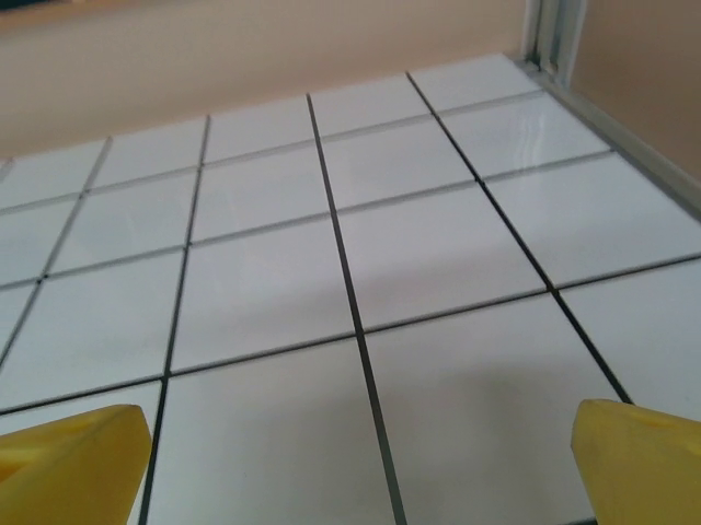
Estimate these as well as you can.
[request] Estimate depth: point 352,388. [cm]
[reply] ~19.7 cm
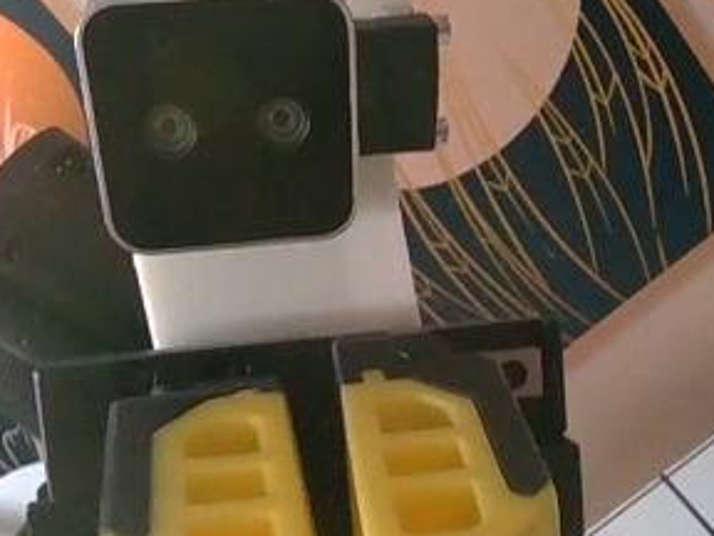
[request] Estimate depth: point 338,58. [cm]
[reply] ~16.1 cm
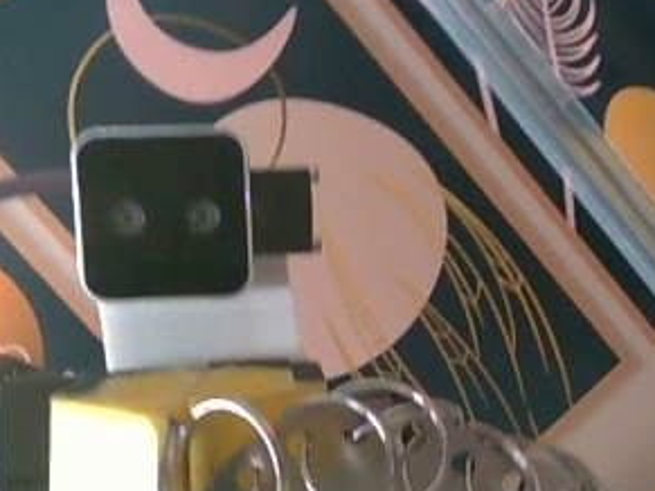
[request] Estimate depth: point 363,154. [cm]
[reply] ~81.9 cm
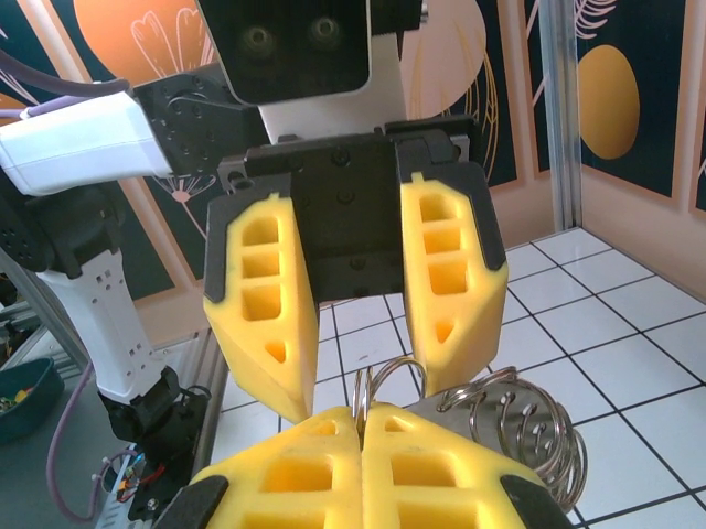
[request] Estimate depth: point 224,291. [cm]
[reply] ~11.8 cm
